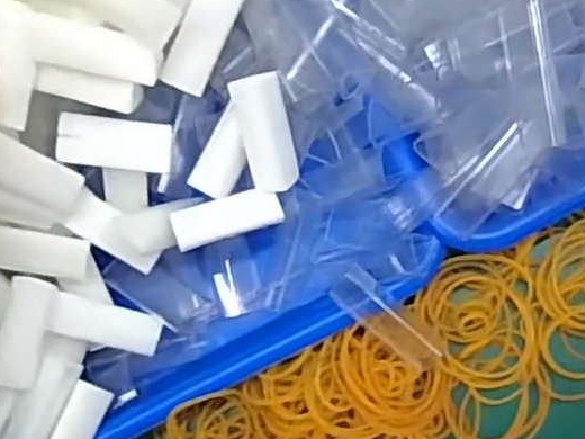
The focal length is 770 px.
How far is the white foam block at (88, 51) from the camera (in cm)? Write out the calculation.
Endpoints: (30, 35), (158, 69)
Actual span ~ 5.0 cm
Apparent span = sqrt((158 - 30)**2 + (69 - 35)**2) = 132 px
Distance = focal length * actual span / apparent span = 770 * 5.0 / 132 = 29.2 cm
